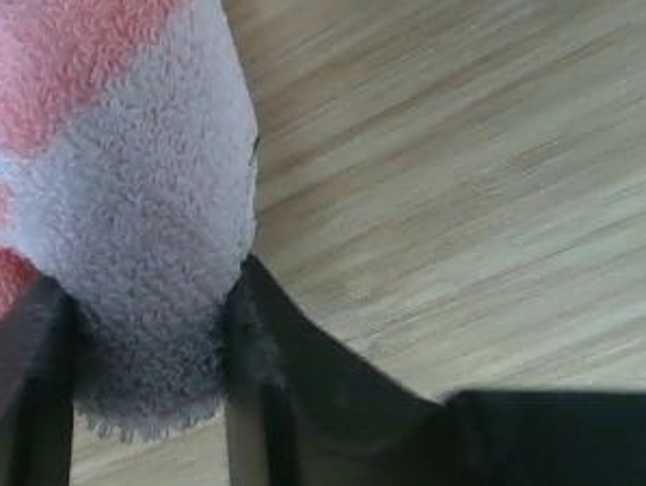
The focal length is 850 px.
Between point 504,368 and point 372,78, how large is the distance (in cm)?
5.6

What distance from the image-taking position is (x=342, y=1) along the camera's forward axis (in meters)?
0.135

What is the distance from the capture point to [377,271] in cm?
15.2

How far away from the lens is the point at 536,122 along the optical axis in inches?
5.51

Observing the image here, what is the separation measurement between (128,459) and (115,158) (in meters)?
0.084

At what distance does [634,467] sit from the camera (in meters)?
0.036

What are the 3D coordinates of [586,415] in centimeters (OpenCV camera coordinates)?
(1.1, 0.7, 3.7)

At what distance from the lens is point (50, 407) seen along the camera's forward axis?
0.092 metres

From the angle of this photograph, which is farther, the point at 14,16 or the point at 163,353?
the point at 163,353

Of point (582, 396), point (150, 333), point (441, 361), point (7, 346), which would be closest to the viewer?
point (582, 396)

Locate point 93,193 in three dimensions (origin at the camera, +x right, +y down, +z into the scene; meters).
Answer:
(-0.031, -0.007, 0.111)

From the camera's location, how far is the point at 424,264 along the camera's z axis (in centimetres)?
15.1

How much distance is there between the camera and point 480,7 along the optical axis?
0.134 meters

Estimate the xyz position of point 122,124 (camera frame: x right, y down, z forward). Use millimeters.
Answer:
(-26, -15, 108)

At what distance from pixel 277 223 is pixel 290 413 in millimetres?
71

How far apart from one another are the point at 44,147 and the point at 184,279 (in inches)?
1.11

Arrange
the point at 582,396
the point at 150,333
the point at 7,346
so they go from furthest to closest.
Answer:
the point at 150,333
the point at 7,346
the point at 582,396

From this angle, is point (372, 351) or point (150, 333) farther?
point (372, 351)

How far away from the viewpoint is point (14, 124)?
0.345 ft

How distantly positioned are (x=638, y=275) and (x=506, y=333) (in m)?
0.023

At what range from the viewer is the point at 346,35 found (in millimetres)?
137

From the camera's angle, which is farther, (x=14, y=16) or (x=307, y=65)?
(x=307, y=65)
